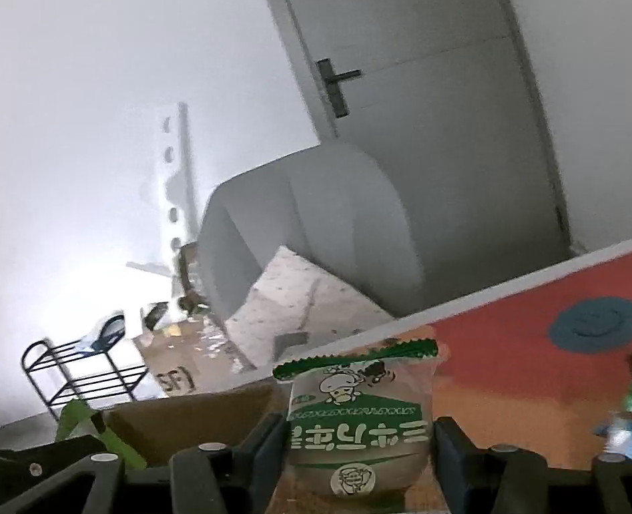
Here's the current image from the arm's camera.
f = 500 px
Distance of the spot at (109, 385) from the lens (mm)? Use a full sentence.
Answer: Looking through the camera, the spot at (109, 385) is about 2167 mm away.
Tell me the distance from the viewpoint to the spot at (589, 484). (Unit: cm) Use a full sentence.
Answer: From the viewpoint of this photo, the spot at (589, 484) is 7.5 cm away.
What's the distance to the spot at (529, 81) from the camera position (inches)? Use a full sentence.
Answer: The camera sees the spot at (529, 81) at a depth of 69.0 in.
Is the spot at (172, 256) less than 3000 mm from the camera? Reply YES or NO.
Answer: YES
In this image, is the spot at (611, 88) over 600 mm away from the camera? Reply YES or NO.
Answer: YES
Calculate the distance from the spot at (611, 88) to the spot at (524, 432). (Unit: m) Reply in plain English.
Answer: Straight-line distance, the spot at (611, 88) to the spot at (524, 432): 1.274 m.
